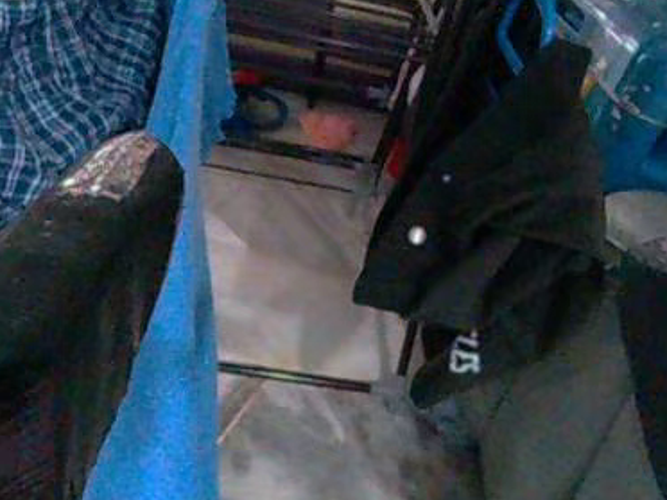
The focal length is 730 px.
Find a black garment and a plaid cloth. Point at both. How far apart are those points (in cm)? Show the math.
Black garment: at (493, 210), depth ≈ 54.0 cm
Plaid cloth: at (4, 86), depth ≈ 44.8 cm
Gap across the image ≈ 33.1 cm
Depth gap = 54.0 - 44.8 = 9.2 cm
Total distance = √(gap across the image² + depth gap²) = √(33.1² + 9.2²) = 34.4 cm
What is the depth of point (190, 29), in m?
0.46
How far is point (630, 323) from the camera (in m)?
0.10
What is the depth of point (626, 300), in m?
0.10
